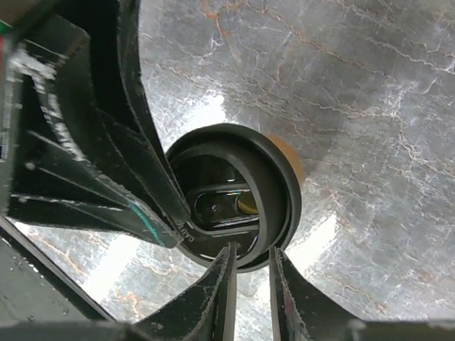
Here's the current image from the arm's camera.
Q1. What about the lid at (235, 199), within 10 centimeters of the jaw tips?
A1. yes

